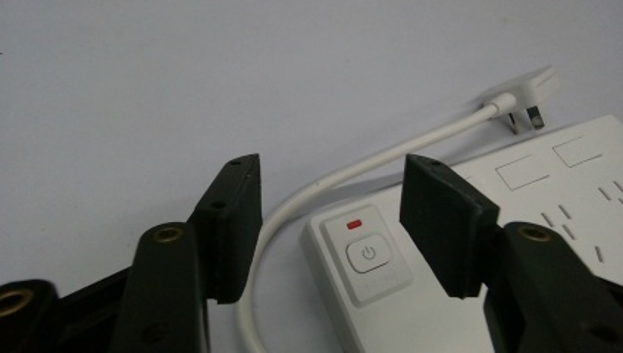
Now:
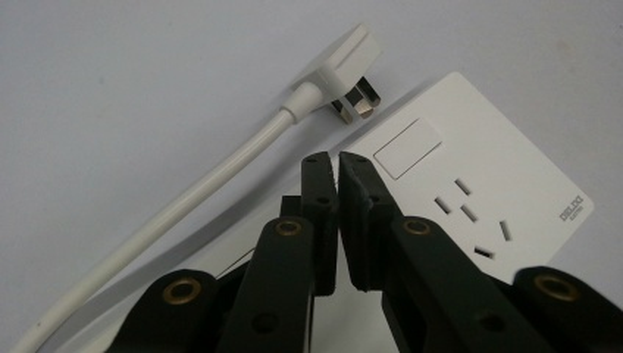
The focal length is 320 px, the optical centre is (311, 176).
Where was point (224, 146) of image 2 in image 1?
[427, 123]
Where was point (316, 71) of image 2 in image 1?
[519, 85]
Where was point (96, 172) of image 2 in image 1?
[341, 113]
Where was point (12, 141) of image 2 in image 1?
[291, 80]
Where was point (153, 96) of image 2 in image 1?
[381, 80]
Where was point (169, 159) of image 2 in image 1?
[390, 120]
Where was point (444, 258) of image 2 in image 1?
on the gripper
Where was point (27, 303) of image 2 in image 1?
[292, 177]
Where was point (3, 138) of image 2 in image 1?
[286, 77]
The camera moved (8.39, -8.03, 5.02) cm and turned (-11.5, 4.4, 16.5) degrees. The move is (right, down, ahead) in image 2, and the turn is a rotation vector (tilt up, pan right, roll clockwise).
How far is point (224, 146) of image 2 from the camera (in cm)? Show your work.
In image 1: (427, 123)
Lens distortion: small
Without the rotation = (427, 123) rotated by (11.5, -4.4, -16.5) degrees = (377, 27)
Shift in x = 377 − 224 = 153 px
Pixels from centre = 377 − 311 = 66 px
Depth = (focal length × move right − pixels from centre × move ahead) ÷ shift = (320 × 8.39 − 66 × 5.02) ÷ 153 = (2684.8 − 331.32) ÷ 153 = 2353.48 ÷ 153 = 15.4 cm
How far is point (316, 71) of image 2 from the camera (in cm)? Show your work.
In image 1: (519, 85)
Lens distortion: small
Without the rotation = (519, 85) rotated by (11.5, -4.4, -16.5) degrees = (459, -40)
Shift in x = 459 − 316 = 143 px
Pixels from centre = 459 − 311 = 148 px
Depth = (focal length × move right − pixels from centre × move ahead) ÷ shift = (320 × 8.39 − 148 × 5.02) ÷ 143 = (2684.8 − 742.96) ÷ 143 = 1941.84 ÷ 143 = 13.6 cm
